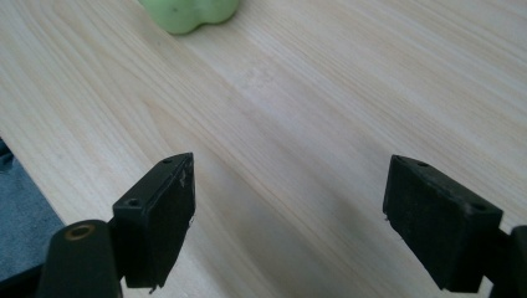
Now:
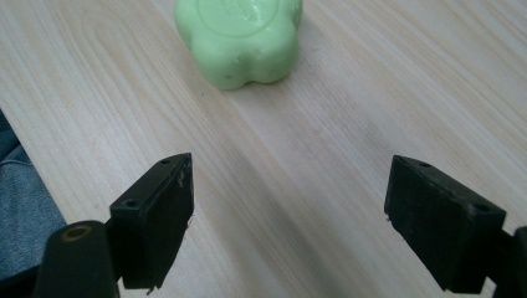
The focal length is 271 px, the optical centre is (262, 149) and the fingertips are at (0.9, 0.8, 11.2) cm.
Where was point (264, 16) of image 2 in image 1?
out of view
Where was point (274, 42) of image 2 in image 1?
out of view
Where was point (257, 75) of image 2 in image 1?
[205, 9]
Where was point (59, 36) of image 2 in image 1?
[17, 15]
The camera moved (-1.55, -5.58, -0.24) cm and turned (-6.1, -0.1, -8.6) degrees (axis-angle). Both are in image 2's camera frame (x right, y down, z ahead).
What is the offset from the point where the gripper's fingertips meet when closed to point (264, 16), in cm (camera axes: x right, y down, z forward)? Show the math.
Same point in image 1: out of view, so can't triangulate
Estimated depth ~ 12.2 cm
Right of the camera = (x - centre x) * depth / focal length = (264 - 262) * 12.2 / 271 = 0.1 cm
Down from the camera = (y - centre y) * depth / focal length = (16 - 149) * 12.2 / 271 = -6.0 cm
Offset = (right, down, depth) - fingertips = (0.1, -6.0, 12.2) - (0.9, 0.8, 11.2) = (-0.8, -6.8, 1.0) cm
Is that point where the fingertips would close? no
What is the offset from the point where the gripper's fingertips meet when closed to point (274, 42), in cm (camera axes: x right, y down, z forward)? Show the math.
Same point in image 1: out of view, so can't triangulate
Estimated depth ~ 12.2 cm
Right of the camera = (x - centre x) * depth / focal length = (274 - 262) * 12.2 / 271 = 0.5 cm
Down from the camera = (y - centre y) * depth / focal length = (42 - 149) * 12.2 / 271 = -4.8 cm
Offset = (right, down, depth) - fingertips = (0.5, -4.8, 12.2) - (0.9, 0.8, 11.2) = (-0.4, -5.6, 1.0) cm
Is that point where the fingertips would close? no
